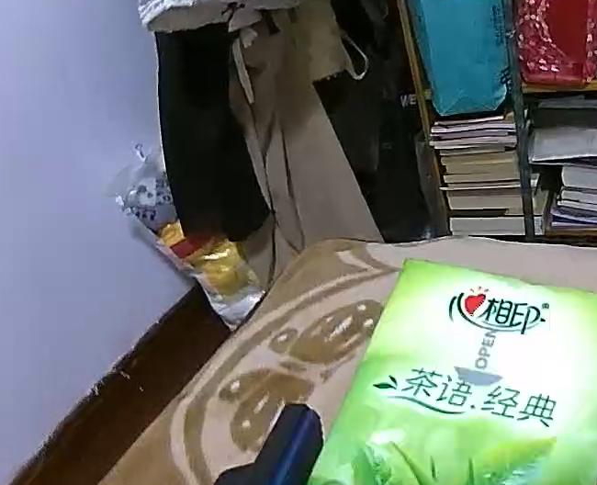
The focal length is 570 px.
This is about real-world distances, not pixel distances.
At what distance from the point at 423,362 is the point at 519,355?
18 mm

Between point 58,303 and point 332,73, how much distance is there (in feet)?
2.47

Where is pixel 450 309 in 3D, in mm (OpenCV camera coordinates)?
(31, 14, 111)

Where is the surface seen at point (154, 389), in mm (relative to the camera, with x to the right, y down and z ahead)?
(-364, 345, 1324)

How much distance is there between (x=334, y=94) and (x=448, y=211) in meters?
0.36

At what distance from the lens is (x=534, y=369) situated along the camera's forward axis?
0.316 ft

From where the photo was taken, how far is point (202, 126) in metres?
1.07

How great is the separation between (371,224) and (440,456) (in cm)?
112.8

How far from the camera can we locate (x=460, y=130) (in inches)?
42.04

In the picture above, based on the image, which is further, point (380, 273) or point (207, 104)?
point (207, 104)

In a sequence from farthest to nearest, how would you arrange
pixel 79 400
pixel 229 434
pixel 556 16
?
pixel 79 400, pixel 556 16, pixel 229 434

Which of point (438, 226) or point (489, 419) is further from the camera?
point (438, 226)

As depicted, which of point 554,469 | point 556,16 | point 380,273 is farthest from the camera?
point 556,16

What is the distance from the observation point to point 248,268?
124.7 centimetres

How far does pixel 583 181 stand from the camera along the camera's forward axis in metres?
1.04

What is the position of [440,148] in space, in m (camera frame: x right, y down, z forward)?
(0.282, -0.193, 1.113)

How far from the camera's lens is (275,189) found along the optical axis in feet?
3.96

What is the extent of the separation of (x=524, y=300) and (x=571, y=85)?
989mm

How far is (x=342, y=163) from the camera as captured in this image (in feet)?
3.84

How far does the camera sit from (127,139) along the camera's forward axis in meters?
1.24

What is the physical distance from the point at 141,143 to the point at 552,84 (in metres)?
0.89

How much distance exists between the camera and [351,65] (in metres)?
1.19

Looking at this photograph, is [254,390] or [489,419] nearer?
[489,419]
